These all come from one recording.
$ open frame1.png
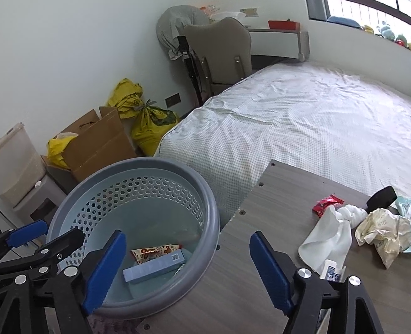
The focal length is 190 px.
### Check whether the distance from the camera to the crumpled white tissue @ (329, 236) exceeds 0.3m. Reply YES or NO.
NO

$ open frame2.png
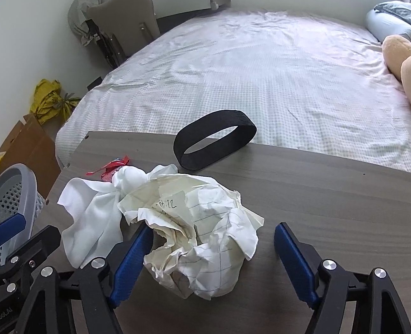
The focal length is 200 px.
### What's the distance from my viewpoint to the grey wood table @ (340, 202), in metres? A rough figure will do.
Approximately 0.12m

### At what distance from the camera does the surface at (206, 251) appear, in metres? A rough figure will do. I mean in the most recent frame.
Approximately 0.09m

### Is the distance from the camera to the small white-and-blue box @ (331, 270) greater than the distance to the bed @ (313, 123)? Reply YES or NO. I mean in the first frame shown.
NO

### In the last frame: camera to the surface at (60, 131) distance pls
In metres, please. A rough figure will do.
Approximately 0.49m

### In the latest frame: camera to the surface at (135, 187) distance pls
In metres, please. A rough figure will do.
Approximately 0.13m

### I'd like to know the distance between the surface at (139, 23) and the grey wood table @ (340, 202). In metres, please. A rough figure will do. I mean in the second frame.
Approximately 1.25m

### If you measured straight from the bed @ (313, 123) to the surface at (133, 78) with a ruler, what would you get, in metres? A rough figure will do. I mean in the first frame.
Approximately 1.24m

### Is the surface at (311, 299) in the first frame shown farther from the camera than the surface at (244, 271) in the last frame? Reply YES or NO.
NO

